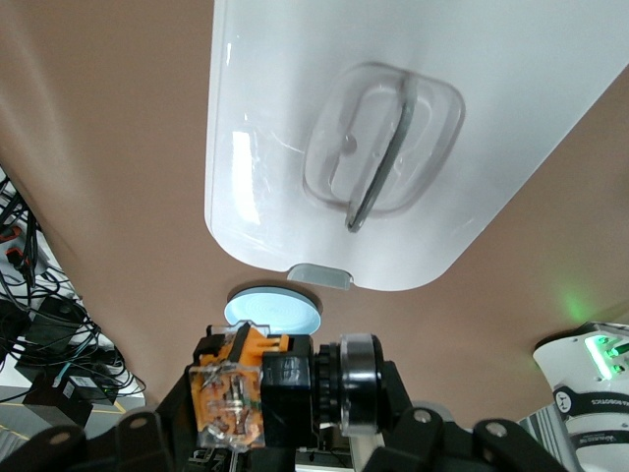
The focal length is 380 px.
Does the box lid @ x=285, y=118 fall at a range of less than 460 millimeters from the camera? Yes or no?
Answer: Yes.
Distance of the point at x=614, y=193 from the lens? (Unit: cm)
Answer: 47.8 centimeters.
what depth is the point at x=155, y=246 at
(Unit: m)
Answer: 0.605 meters.
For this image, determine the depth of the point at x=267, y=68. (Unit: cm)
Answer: 22.8 centimeters.
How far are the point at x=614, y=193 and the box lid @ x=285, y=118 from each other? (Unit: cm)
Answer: 45.9 centimeters.
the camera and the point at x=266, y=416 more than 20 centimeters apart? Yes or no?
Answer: No.
